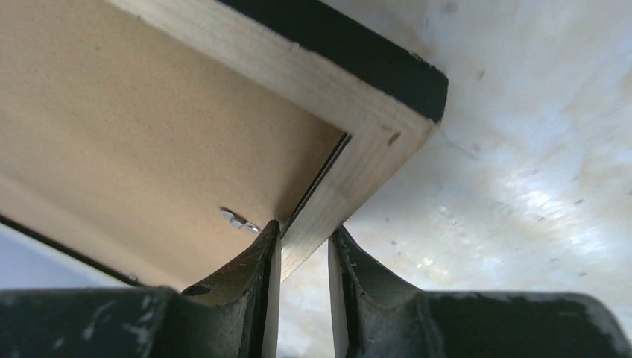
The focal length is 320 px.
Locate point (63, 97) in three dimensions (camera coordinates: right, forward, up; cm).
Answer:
(-11.1, 14.0, 3.7)

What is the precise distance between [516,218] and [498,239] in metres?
0.01

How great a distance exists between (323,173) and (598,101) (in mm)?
75

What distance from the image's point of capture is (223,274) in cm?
8.4

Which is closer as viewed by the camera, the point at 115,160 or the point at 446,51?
the point at 446,51

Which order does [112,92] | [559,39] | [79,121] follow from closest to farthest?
[559,39]
[112,92]
[79,121]

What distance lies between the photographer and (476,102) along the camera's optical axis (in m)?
0.09

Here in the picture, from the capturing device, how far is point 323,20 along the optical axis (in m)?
0.08

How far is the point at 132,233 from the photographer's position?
0.26 meters

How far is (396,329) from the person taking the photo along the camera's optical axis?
4.6cm

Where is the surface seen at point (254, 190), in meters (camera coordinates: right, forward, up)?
(-0.028, 0.147, -0.004)

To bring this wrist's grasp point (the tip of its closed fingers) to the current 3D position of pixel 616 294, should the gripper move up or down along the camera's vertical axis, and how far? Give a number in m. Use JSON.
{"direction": "down", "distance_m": 0.023}

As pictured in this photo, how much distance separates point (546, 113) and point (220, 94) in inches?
3.74

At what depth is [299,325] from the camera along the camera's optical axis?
33.3 centimetres

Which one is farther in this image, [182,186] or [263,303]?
[182,186]

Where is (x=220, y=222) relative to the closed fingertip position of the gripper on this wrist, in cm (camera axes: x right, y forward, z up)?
(-5.1, 3.6, -0.3)

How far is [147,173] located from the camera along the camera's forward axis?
0.17 metres

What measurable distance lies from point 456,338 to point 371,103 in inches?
2.33

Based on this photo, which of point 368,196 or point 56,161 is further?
point 56,161

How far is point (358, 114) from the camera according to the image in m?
0.08

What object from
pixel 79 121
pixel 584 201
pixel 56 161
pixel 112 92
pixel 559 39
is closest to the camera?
pixel 559 39

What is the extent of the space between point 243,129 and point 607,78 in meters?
0.10

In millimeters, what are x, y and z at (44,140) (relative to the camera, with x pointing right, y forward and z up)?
(-155, 182, 23)

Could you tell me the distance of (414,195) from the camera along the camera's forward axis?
0.397ft

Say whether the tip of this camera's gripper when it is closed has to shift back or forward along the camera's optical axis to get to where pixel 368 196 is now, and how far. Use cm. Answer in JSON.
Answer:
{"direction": "back", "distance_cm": 4.2}

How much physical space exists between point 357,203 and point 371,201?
0.87 inches

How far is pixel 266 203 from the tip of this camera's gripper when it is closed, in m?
0.02
